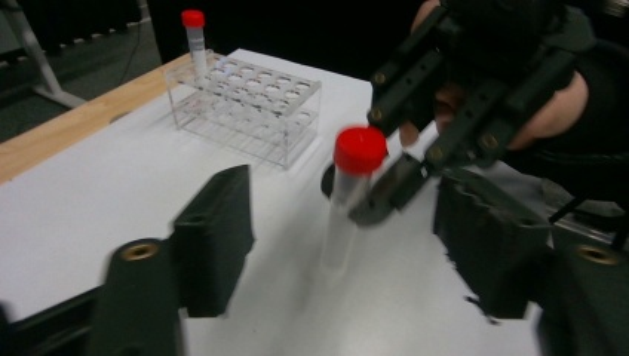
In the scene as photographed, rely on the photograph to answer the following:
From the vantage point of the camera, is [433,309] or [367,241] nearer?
[433,309]

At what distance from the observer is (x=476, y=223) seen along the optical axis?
80mm

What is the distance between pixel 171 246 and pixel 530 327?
0.913ft

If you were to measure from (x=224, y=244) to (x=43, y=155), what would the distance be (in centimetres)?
41.4

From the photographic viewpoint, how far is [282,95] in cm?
33.6

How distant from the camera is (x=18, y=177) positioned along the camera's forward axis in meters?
0.314

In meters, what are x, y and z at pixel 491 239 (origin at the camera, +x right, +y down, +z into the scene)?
(0.041, 0.014, 0.074)

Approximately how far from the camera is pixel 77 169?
328 mm

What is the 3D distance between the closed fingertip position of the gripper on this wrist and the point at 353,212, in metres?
0.042

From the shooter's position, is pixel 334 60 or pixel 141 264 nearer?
pixel 141 264

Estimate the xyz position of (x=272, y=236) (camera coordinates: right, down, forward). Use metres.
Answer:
(-0.038, 0.052, 0.287)

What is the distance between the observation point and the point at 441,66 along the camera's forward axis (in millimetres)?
173

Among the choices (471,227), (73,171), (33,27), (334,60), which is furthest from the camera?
(33,27)

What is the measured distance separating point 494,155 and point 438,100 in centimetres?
6.4

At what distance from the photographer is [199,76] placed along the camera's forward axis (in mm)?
355

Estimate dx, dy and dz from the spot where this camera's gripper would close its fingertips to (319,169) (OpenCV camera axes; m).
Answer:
(-0.004, -0.017, 0.245)

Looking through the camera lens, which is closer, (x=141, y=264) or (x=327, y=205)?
(x=141, y=264)

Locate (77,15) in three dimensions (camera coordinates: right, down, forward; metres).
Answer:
(-1.402, -0.967, 1.894)

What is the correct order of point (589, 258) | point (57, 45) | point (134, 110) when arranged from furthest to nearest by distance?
point (57, 45), point (134, 110), point (589, 258)

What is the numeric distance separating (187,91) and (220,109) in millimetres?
128

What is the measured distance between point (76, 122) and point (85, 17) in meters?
2.064

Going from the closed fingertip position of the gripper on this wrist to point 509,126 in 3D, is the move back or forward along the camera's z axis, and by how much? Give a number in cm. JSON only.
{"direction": "forward", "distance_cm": 3.2}

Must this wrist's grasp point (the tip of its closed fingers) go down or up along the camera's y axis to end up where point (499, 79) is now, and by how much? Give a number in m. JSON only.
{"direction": "up", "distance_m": 0.055}

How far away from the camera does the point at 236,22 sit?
4.199 feet

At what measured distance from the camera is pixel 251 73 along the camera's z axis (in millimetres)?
367

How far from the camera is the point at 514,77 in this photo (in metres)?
0.148

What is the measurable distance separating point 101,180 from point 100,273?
0.112 metres
